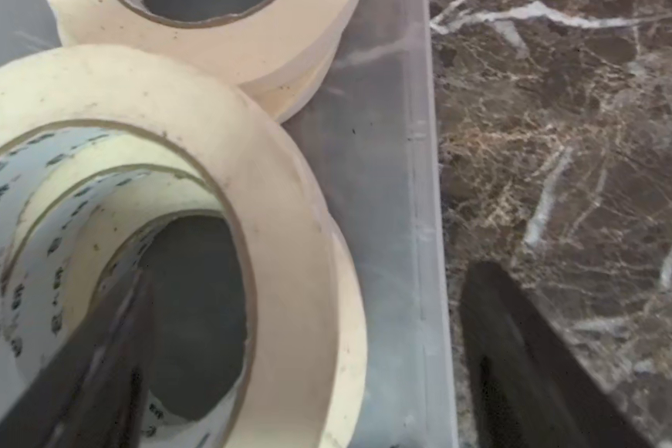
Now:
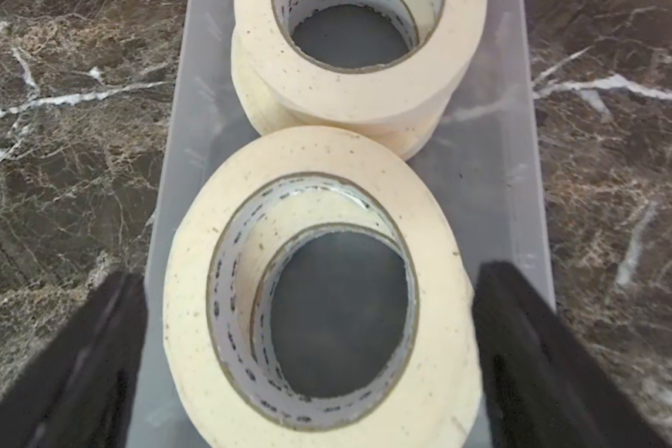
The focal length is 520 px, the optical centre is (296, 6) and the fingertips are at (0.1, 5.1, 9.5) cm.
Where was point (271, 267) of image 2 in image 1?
[116, 253]
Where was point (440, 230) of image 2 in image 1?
[304, 203]
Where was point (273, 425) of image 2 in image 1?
out of view
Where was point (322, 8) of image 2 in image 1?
out of view
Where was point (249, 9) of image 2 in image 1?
out of view
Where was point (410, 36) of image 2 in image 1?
out of view
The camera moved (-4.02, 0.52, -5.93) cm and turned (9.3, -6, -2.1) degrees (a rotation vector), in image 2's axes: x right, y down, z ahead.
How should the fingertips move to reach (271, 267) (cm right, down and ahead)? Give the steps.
Same point in image 1: (116, 253)
Lens distortion: small
With the camera's turn undone = (116, 253) rotated by (-9.3, 6, 2.1) degrees = (150, 349)
Shift in x = 150 − 271 = -121 px
Pixels from centre = 150 − 296 = -146 px
Depth = (focal length × move right − pixels from centre × move ahead) / shift = (520 × (-4.02) − (-146) × (-5.93)) / (-121) = (-2090.4 − 865.78) / (-121) = -2956.18 / (-121) = 24.4 cm
Right of the camera ≈ -1.2 cm
Down from the camera ≈ 11.5 cm
From the fingertips = (right, down, depth) − fingertips = (-1.2, 11.5, 24.4) − (0.1, 5.1, 9.5) = (-1.3, 6.4, 14.9) cm
Is that point where the fingertips would close? no
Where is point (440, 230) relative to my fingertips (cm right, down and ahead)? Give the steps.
Same point in image 1: (304, 203)
Lens distortion: small
With the camera's turn undone = (304, 203) rotated by (-9.3, 6, 2.1) degrees = (352, 310)
Shift in x = 352 − 440 = -88 px
Pixels from centre = 352 − 296 = 56 px
Depth = (focal length × move right − pixels from centre × move ahead) / shift = (520 × (-4.02) − 56 × (-5.93)) / (-88) = (-2090.4 − (-332.08)) / (-88) = -1758.32 / (-88) = 20.0 cm
Right of the camera ≈ 5.5 cm
Down from the camera ≈ 8.0 cm
From the fingertips = (right, down, depth) − fingertips = (5.5, 8.0, 20.0) − (0.1, 5.1, 9.5) = (5.4, 2.9, 10.5) cm
Is that point where the fingertips would close? no
